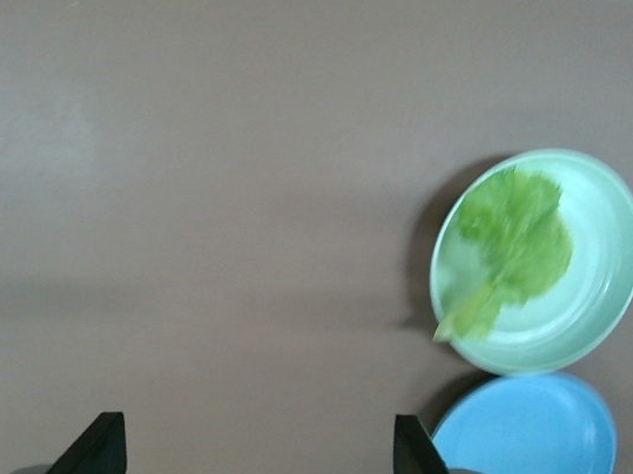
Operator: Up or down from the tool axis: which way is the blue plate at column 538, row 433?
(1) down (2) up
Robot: (1)
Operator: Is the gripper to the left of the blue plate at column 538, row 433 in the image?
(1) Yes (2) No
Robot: (1)
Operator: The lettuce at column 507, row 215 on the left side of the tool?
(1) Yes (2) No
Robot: (2)
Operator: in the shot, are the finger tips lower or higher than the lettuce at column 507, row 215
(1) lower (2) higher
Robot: (1)
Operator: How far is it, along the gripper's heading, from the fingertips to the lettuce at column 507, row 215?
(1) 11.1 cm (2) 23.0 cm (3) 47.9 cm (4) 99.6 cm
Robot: (2)
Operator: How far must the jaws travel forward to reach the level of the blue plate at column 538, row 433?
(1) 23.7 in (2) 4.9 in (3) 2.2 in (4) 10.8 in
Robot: (4)
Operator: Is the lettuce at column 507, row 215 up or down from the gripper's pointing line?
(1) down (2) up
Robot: (2)
